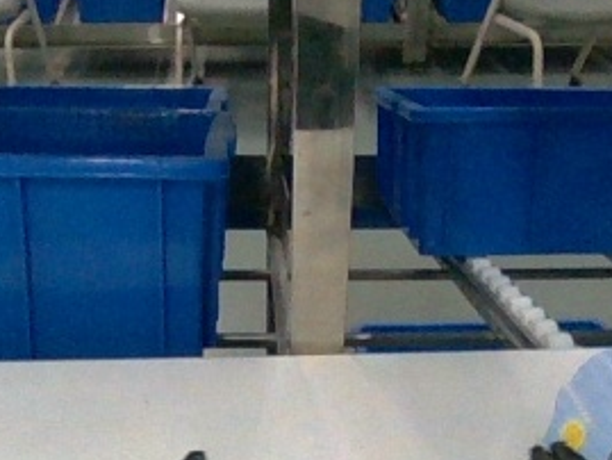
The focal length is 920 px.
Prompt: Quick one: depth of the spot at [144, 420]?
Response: 55.8 centimetres

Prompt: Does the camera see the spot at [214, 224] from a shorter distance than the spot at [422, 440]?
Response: no

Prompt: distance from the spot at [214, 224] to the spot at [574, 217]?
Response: 52.5 centimetres

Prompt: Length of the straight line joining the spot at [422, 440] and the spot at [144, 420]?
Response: 17.0 centimetres

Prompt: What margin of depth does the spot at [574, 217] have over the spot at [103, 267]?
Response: 39.2 centimetres

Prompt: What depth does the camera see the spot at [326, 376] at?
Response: 60.5 centimetres

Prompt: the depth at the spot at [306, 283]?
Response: 60.9 centimetres

